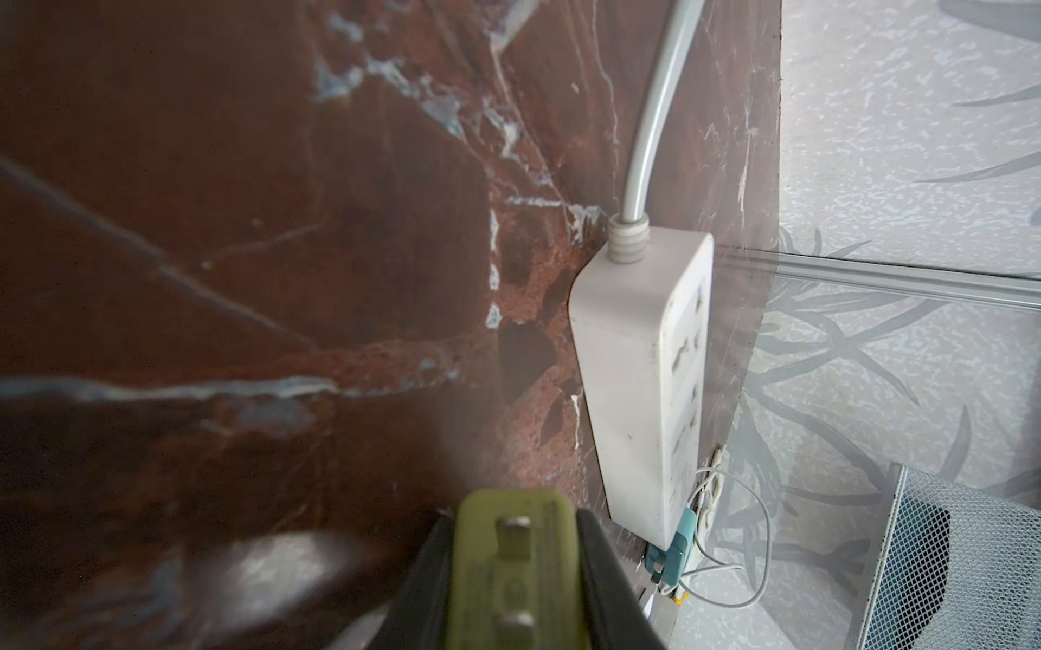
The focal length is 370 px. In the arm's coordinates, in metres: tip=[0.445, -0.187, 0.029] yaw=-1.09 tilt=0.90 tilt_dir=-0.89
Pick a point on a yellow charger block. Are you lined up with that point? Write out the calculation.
Yellow charger block: pixel (515, 590)
Where the gripper would land if lowered vertically: (476, 499)
Offset right in the picture: about -0.017 m, ignoring height (the point only appears right of the landing spot because of the viewpoint)
Offset up in the picture: about 0.008 m, ignoring height (the point only appears below the landing spot because of the viewpoint)
Picture right, in the arm's axes = (cos(yaw), sin(yaw)) = (cos(-1.09), sin(-1.09)) = (0.462, -0.887)
Picture up, in the arm's axes = (-sin(yaw), cos(yaw)) = (0.887, 0.462)
Move = offset right * picture right + offset up * picture up = -0.017 * (0.462, -0.887) + 0.008 * (0.887, 0.462) = (-0.001, 0.019) m
Goal = tip + move = (0.445, -0.187) + (-0.001, 0.019) = (0.444, -0.168) m
Length of the move = sqrt((-0.001)^2 + 0.019^2) = 0.019 m
Lined up (within 0.02 m)? 0.019 < 0.02, so yes
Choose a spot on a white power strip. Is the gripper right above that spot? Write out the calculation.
White power strip: pixel (637, 305)
Where the gripper would land if lowered vertically: (476, 499)
Offset right in the picture: about 0.043 m
Offset up in the picture: about 0.048 m
Picture right, in the arm's axes = (cos(yaw), sin(yaw)) = (cos(-1.09), sin(-1.09)) = (0.462, -0.887)
Picture up, in the arm's axes = (-sin(yaw), cos(yaw)) = (0.887, 0.462)
Move = offset right * picture right + offset up * picture up = 0.043 * (0.462, -0.887) + 0.048 * (0.887, 0.462) = (0.062, -0.016) m
Goal = tip + move = (0.445, -0.187) + (0.062, -0.016) = (0.507, -0.203) m
Length of the move = sqrt(0.062^2 + (-0.016)^2) = 0.064 m
Lined up (within 0.02 m)? 0.064 >= 0.02, so no
